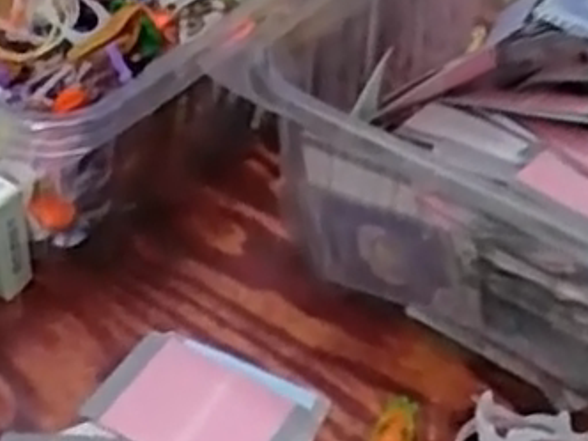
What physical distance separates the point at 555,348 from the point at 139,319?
198 mm

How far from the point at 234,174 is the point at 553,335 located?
20.2 centimetres

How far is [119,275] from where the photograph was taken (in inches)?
23.06

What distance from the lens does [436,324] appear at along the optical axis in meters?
0.57

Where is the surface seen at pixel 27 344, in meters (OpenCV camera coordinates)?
(-0.130, 0.061, 0.548)

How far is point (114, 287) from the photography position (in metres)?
0.58

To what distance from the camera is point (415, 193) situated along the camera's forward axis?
518 millimetres

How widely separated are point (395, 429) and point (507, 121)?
0.18 meters

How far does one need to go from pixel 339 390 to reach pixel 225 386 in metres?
0.05

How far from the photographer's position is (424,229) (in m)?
0.53

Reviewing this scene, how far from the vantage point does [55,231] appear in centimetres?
56.3

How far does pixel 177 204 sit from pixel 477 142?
0.17m

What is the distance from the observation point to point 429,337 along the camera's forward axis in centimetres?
57.4

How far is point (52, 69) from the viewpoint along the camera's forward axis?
2.015 ft

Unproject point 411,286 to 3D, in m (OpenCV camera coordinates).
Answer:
(0.056, 0.031, 0.559)

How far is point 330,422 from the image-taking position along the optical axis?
0.54 meters

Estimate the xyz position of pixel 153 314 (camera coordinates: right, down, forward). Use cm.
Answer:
(-7.1, 4.7, 57.1)

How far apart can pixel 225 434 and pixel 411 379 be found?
0.323 ft
